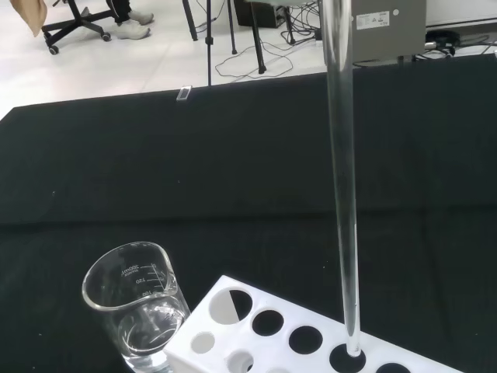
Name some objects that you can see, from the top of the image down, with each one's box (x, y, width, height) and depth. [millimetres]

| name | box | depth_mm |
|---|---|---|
| black office chair | [42, 0, 71, 55] | 3703 |
| clear glass beaker | [82, 242, 108, 131] | 416 |
| white test tube rack | [164, 276, 297, 97] | 322 |

